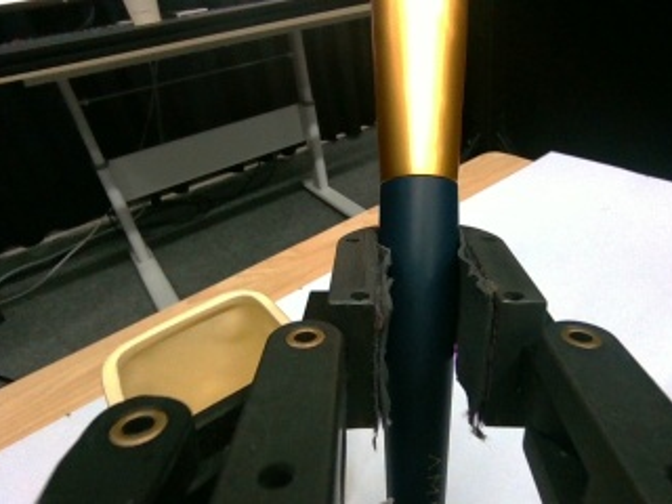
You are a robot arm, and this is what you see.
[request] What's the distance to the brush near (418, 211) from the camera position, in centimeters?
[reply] 8.9
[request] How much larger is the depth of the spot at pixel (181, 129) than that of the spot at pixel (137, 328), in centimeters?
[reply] 145.8
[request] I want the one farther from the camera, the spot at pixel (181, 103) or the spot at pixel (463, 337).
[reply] spot at pixel (181, 103)
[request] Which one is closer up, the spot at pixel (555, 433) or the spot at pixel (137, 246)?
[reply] spot at pixel (555, 433)
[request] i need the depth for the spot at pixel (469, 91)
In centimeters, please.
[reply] 144.7
